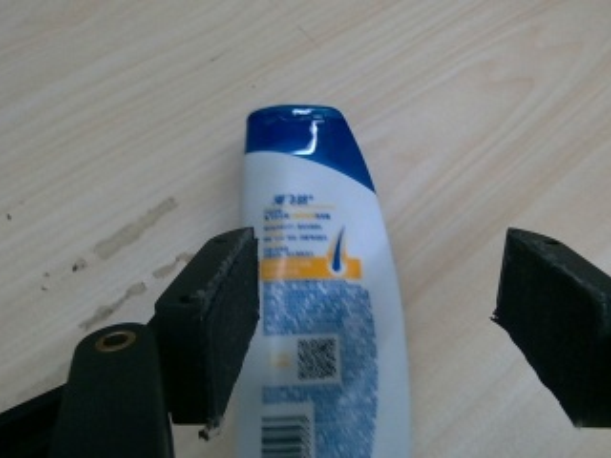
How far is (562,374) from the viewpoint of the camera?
0.07 m

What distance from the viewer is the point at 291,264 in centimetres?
14.2

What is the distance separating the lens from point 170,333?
7.1 centimetres

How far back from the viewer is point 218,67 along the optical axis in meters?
0.21

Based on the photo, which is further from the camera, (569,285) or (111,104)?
(111,104)

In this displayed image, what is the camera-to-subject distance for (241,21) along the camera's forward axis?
0.22m

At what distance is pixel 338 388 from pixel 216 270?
0.235 feet

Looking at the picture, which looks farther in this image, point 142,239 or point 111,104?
point 111,104

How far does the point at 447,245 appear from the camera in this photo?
181mm

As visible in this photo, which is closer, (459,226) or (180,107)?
(459,226)

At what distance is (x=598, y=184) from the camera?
18.7cm

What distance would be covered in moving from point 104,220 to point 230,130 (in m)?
0.07

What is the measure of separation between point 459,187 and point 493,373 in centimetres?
8.3

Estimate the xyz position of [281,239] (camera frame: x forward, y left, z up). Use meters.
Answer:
(0.146, 0.008, -0.004)

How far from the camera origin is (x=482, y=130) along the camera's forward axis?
0.20 metres

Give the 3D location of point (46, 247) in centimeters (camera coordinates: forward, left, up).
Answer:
(18.6, 10.9, -0.8)

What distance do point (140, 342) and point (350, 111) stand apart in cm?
16.3
